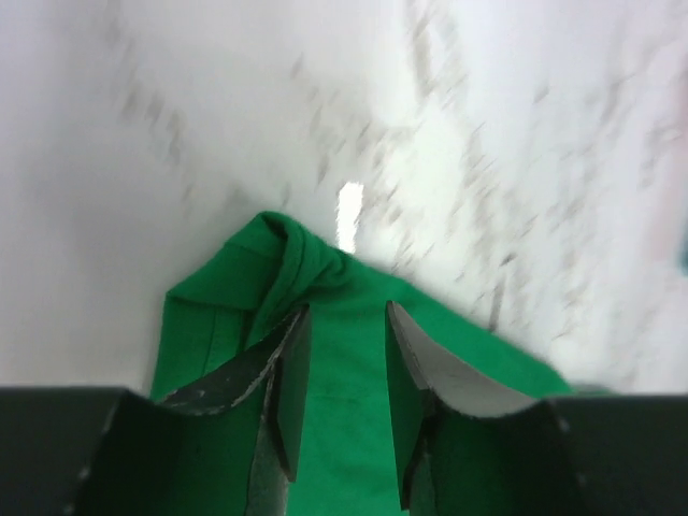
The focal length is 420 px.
As far as I can tell, point column 28, row 229 is 104 millimetres from the camera.
In the depth comparison of point column 288, row 185 and point column 628, row 36, the closer one is point column 288, row 185.
From where the picture was taken, point column 282, row 69 is about 128 millimetres away.
Point column 312, row 46 lies at roughly 131 millimetres from the camera.
distance from point column 509, row 264 to point column 312, row 46 is roughly 158 millimetres
As far as I can tell, point column 342, row 60 is 138 millimetres from the camera.
The segment joining point column 28, row 229 and point column 282, row 69 has a length of 82 millimetres.
From where the picture was taken, point column 509, row 264 is about 232 millimetres away.
